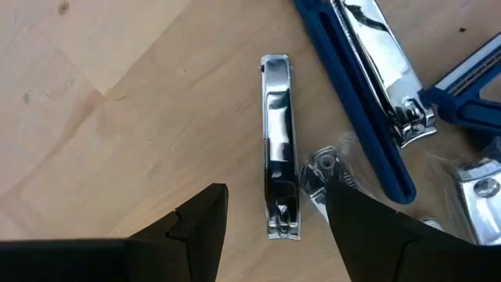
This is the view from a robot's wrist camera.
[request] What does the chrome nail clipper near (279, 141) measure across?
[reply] 1.3 cm
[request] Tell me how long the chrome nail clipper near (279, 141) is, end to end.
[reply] 8.0 cm
